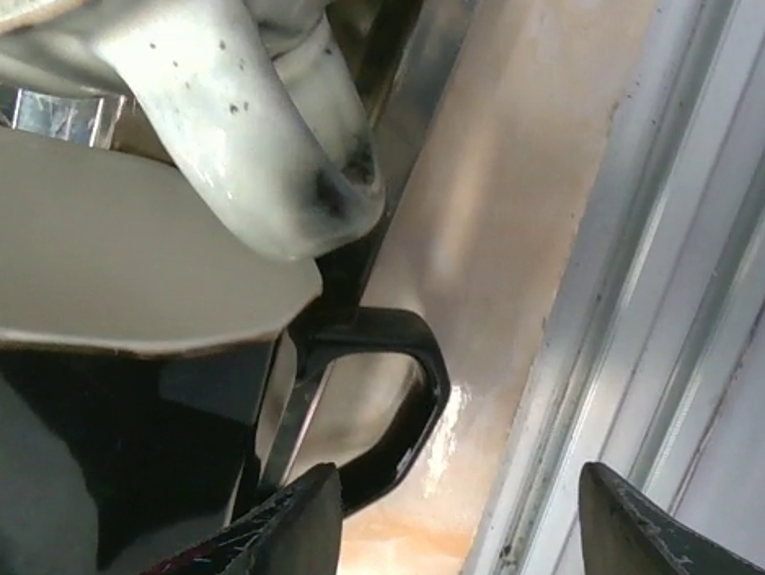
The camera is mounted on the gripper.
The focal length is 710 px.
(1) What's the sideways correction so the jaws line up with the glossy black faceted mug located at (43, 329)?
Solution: Left by 2.1 inches
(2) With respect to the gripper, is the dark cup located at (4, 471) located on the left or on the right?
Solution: Left
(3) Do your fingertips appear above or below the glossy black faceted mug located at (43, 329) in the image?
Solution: Below
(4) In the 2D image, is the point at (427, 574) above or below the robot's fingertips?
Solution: Below
